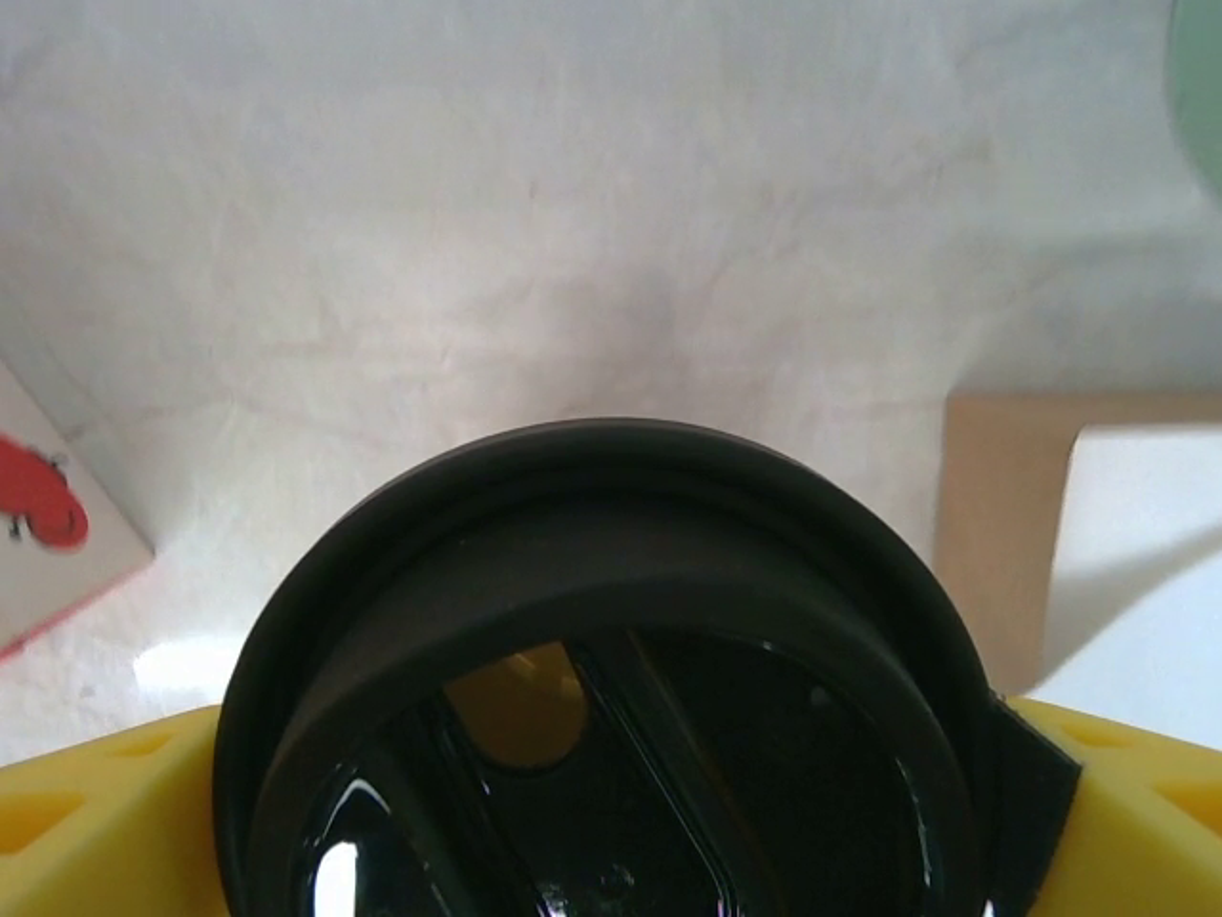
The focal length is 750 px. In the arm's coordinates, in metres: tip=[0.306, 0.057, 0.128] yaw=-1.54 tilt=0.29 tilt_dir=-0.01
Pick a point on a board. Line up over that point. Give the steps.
Board: at (993, 518)
Where the gripper would land: (614, 744)
Error right in the picture ≈ 0.091 m
Error up in the picture ≈ 0.006 m
Picture right, in the arm's axes = (cos(yaw), sin(yaw)) = (cos(-1.54), sin(-1.54)) = (0.031, -1.000)
Picture up, in the arm's axes = (-sin(yaw), cos(yaw)) = (1.000, 0.031)
Move = error right × picture right + error up × picture up = 0.091 × (0.031, -1.000) + 0.006 × (1.000, 0.031) = (0.009, -0.091) m
Target = tip + move = (0.306, 0.057) + (0.009, -0.091) = (0.315, -0.034) m
Distance to move = √(0.009² + (-0.091)²) = 0.091 m
Lined up to begin with (within 0.02 m)? 0.091 ≥ 0.02, so no
